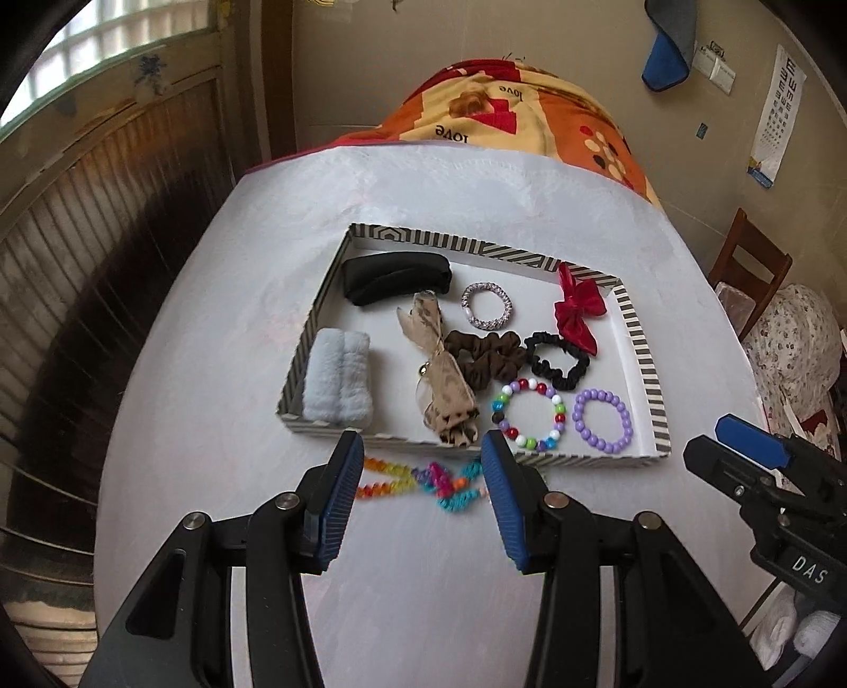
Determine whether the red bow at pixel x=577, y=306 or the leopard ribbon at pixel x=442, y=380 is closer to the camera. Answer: The leopard ribbon is closest.
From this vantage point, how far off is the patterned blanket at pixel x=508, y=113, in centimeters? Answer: Looks like 42.3 cm.
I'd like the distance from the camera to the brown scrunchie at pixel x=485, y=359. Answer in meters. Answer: I'd estimate 0.269 m.
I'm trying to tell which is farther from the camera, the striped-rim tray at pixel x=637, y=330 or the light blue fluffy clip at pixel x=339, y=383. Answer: I think the striped-rim tray.
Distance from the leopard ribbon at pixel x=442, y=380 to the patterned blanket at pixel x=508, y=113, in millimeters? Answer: The distance is about 479 mm.
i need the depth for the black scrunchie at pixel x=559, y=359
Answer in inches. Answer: It's roughly 11.9 in from the lens.
